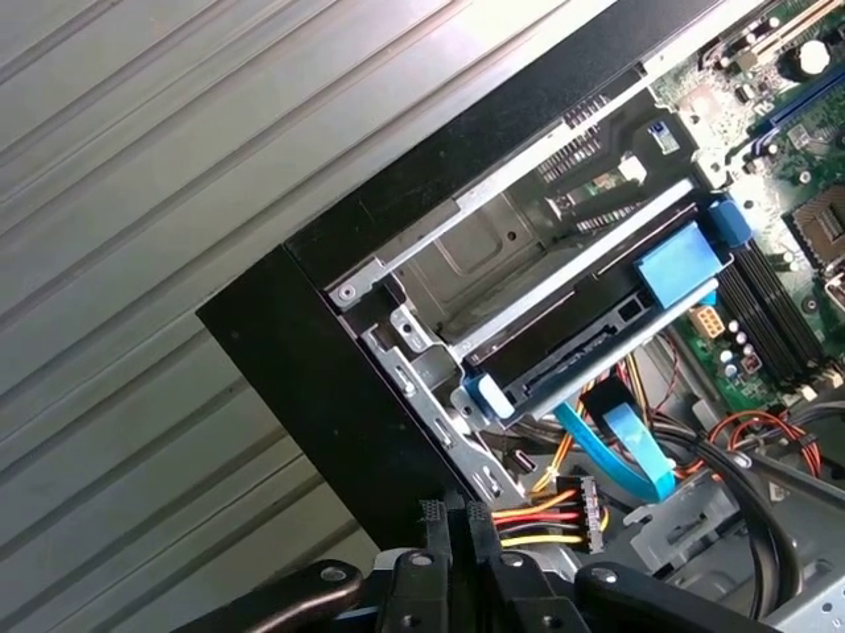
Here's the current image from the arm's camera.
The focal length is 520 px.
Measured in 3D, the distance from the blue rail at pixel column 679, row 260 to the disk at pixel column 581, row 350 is 4.7 centimetres.
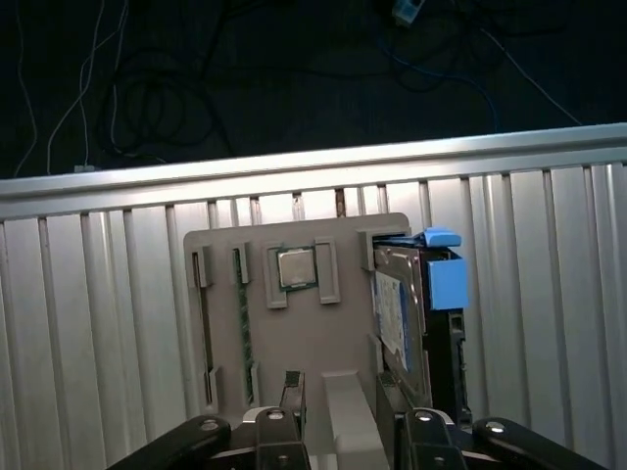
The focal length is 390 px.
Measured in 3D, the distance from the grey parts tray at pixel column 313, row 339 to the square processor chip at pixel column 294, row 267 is 6.9 centimetres.
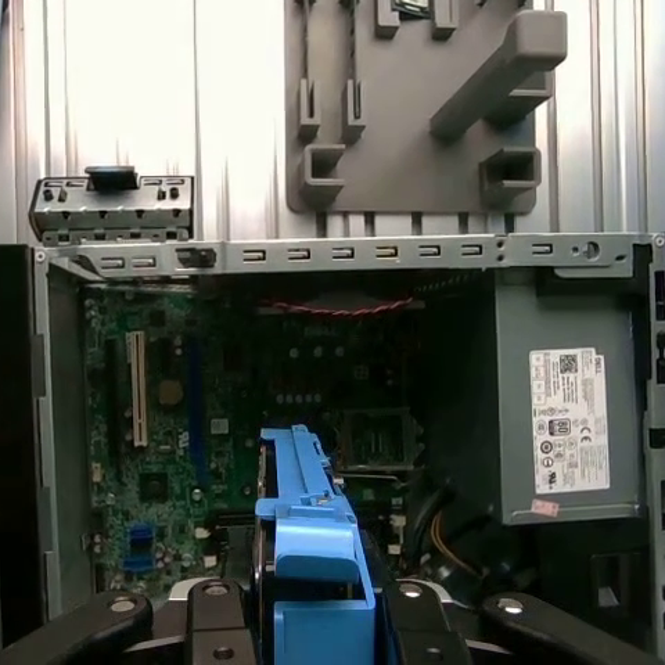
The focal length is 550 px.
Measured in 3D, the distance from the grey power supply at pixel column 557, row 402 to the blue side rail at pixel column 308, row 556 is 23.6 centimetres.
